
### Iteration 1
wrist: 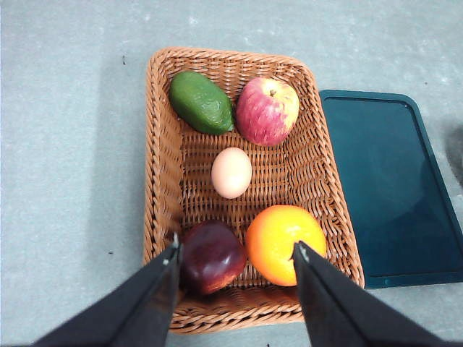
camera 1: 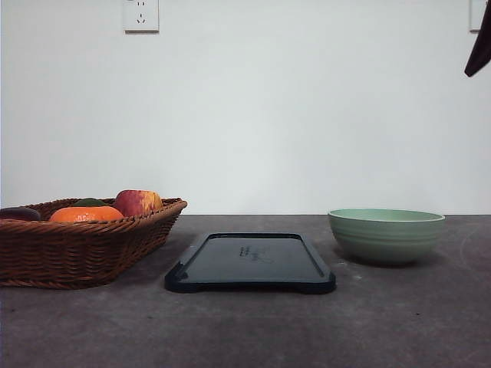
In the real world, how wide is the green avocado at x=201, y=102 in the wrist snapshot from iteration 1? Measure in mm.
55

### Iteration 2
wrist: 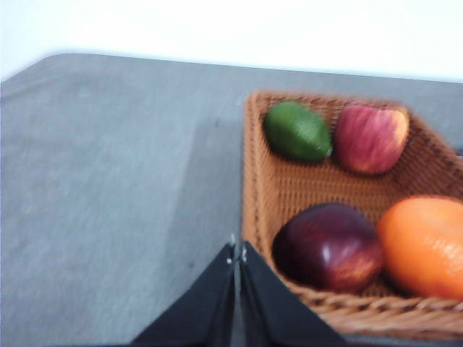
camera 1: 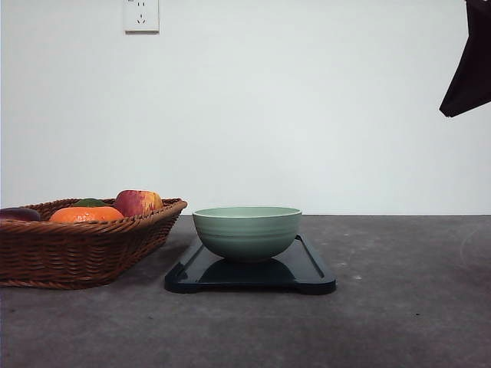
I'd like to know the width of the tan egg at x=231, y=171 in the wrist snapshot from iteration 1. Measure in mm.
43
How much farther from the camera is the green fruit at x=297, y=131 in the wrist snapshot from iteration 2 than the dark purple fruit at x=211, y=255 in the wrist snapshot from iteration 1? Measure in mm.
61
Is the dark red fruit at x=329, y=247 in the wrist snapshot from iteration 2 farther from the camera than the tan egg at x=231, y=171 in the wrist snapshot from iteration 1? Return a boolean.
False
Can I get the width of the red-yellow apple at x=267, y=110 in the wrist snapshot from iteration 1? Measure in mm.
68
